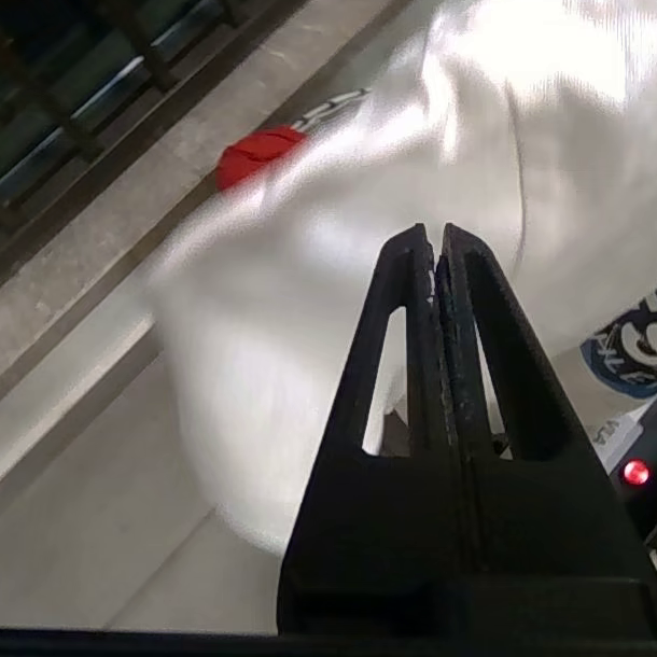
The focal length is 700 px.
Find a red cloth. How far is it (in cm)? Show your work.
Pixel: (267, 143)
Edge pixels: (216, 175), (293, 129)
Apparent size = sqrt((293 - 216)^2 + (175 - 129)^2) = 90 px
True size: about 10.7 cm
Distance = focal length * true size / apparent size = 700 * 10.7 / 90 = 83.2 cm
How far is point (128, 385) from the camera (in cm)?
112.0
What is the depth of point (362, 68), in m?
1.021
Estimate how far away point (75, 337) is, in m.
0.954
